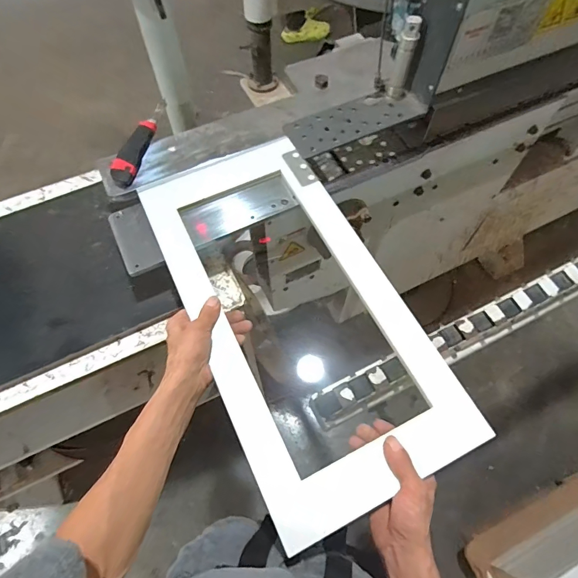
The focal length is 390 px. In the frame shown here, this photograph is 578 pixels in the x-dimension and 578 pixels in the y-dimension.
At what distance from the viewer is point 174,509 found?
1.292 m

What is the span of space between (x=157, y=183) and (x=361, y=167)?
34.8cm

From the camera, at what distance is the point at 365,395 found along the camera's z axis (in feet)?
1.680

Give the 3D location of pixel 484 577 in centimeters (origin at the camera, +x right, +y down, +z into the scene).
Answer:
(53.8, 79.4, 108.1)

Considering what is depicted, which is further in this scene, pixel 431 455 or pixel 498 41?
pixel 498 41

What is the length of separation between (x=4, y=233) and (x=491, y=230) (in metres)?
1.309

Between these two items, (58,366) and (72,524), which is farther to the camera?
(58,366)

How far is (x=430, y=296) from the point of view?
1.596 metres

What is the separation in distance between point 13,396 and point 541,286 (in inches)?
31.68

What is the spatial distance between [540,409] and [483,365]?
276 millimetres

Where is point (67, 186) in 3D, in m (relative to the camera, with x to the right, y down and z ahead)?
(-0.447, -0.208, 0.794)

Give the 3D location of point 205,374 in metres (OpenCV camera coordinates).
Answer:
(-0.105, 0.108, 0.494)

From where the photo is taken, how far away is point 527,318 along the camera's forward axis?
588 mm

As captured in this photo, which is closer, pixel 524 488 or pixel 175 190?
pixel 175 190

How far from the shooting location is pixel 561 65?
71.1 cm

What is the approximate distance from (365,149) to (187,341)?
46.8 centimetres

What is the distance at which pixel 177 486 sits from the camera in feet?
4.266

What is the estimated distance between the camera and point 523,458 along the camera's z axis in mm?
1294

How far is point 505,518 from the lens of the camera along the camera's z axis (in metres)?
1.204

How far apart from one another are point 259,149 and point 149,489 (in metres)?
0.534

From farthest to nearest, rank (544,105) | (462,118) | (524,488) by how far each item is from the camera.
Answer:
(524,488)
(544,105)
(462,118)

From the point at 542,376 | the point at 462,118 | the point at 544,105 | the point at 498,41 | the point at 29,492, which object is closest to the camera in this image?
the point at 498,41

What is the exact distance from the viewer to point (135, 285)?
662mm
